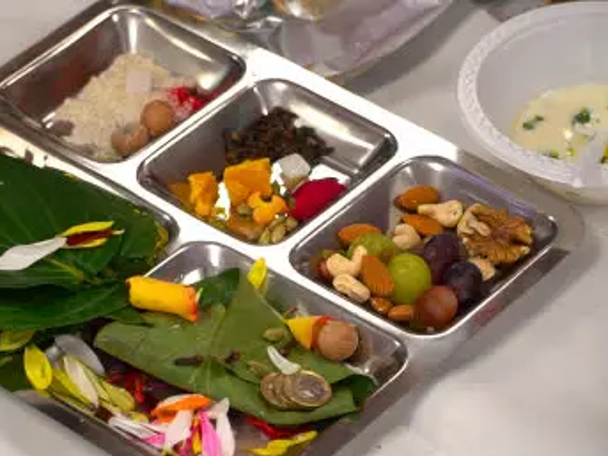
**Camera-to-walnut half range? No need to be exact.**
0.97 meters

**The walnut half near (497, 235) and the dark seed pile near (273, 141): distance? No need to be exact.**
0.15 meters

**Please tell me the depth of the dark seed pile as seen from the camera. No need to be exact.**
1.05 meters

